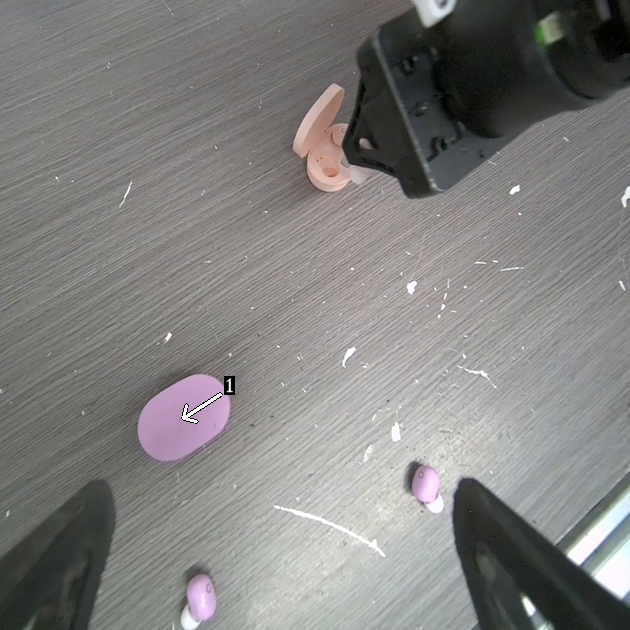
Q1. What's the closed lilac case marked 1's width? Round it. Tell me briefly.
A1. Around 4 cm across.

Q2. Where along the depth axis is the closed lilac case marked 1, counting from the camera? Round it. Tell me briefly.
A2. 22 cm from the camera.

